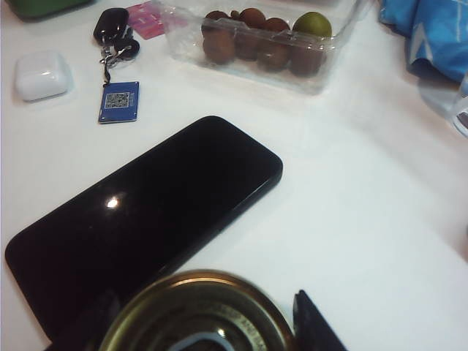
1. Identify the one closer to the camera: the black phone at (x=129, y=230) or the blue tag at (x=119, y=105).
black phone
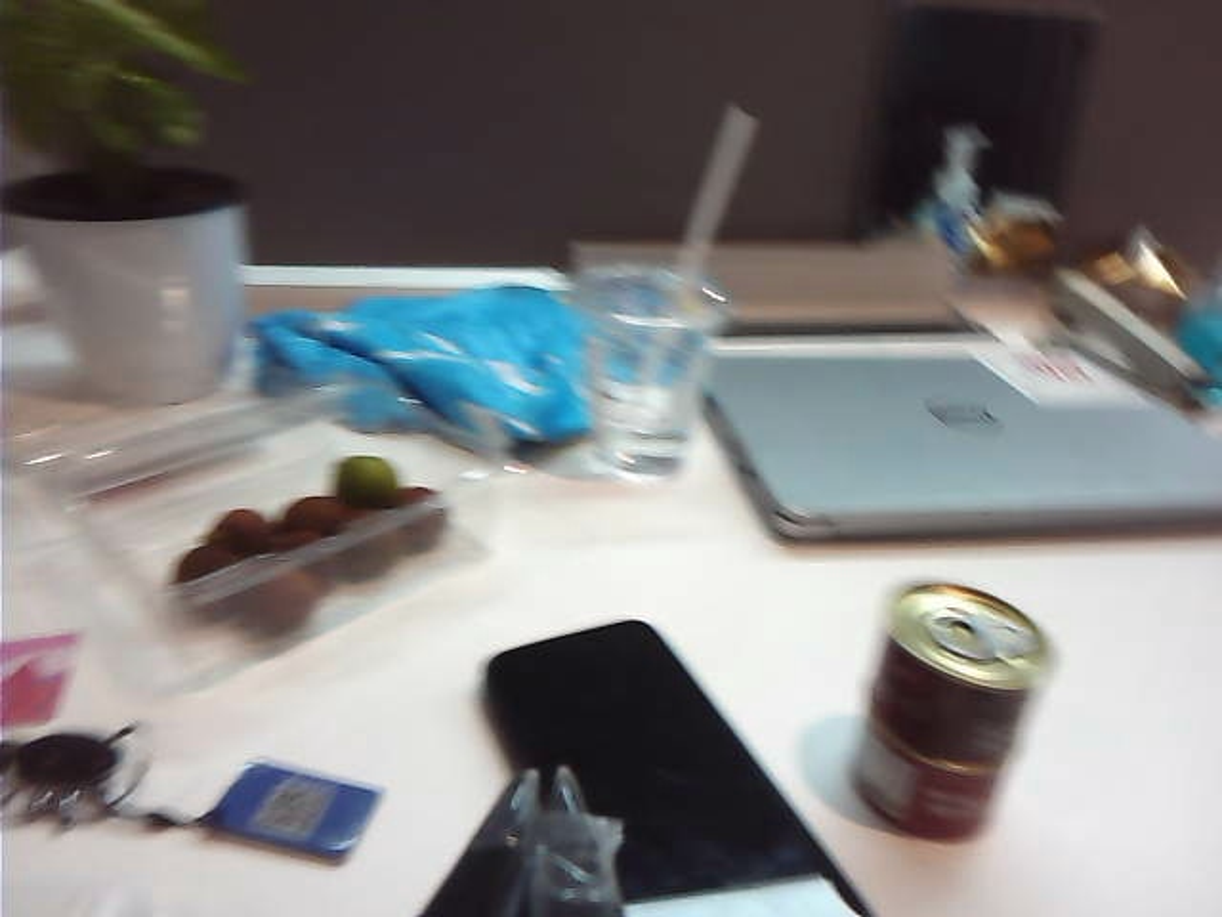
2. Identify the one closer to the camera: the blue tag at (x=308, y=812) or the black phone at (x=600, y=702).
blue tag
